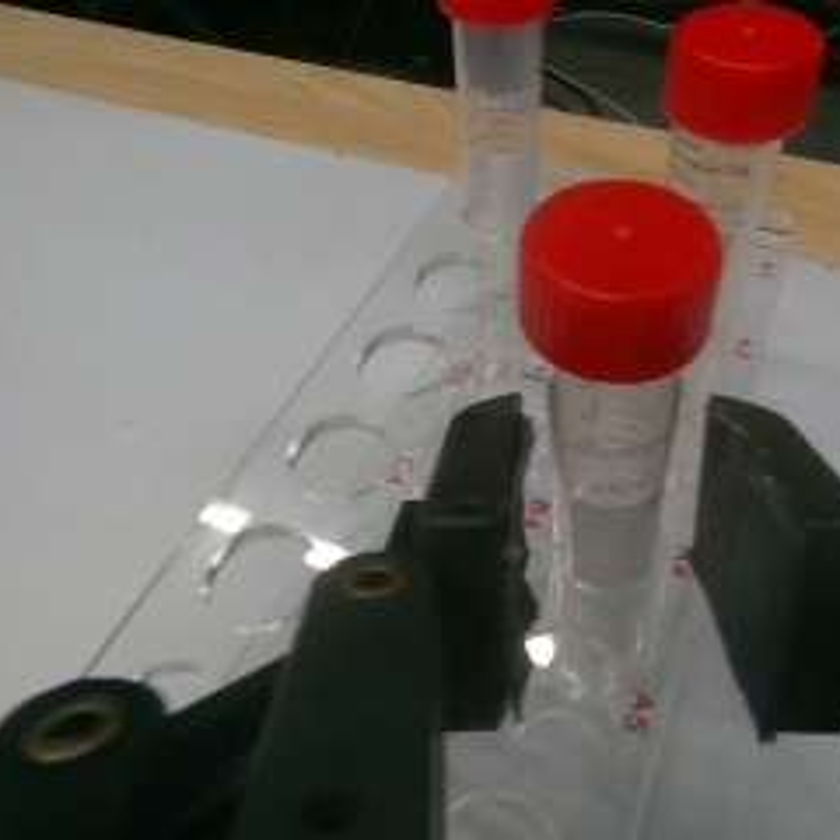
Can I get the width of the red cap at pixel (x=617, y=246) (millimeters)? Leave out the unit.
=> 19
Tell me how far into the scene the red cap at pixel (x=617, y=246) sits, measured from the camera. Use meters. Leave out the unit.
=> 0.074
